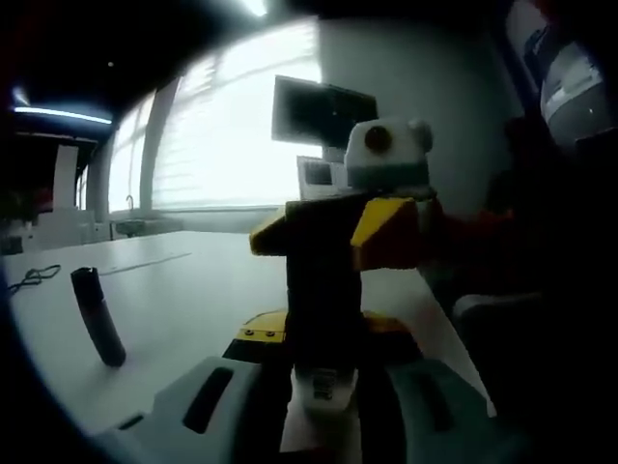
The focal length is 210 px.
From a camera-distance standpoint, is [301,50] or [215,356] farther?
[301,50]

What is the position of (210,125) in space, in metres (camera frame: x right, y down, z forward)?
(-0.942, -0.892, 1.516)

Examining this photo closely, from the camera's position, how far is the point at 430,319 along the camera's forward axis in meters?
0.19

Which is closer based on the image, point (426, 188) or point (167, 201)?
point (426, 188)

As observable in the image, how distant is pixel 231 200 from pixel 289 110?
34.52 inches

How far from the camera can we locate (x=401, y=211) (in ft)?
0.26

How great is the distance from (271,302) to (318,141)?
885mm

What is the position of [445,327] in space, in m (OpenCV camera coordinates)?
(0.135, 0.107, 0.163)

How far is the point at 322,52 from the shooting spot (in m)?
1.22

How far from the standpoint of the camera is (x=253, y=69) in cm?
138.5

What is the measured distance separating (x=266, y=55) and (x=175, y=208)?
5.560 ft

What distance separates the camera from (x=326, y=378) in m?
0.09

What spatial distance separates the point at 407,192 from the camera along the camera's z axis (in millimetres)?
159

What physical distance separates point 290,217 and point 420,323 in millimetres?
189

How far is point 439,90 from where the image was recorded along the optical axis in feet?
3.29

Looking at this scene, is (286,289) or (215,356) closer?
(215,356)

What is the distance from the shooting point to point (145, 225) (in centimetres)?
125.9
